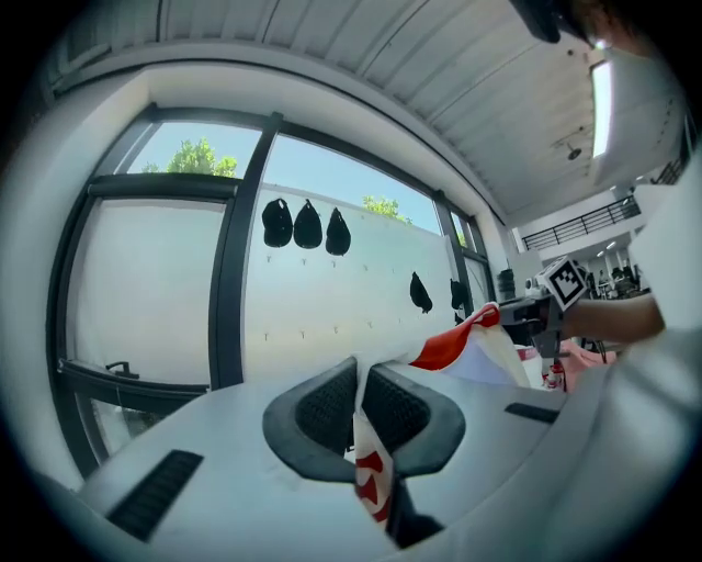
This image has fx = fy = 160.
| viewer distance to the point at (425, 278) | 118 centimetres |
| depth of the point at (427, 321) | 110 centimetres |
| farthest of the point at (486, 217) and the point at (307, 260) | the point at (486, 217) |
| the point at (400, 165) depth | 126 centimetres |
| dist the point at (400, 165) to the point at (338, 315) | 136 centimetres |
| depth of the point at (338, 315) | 81 centimetres |
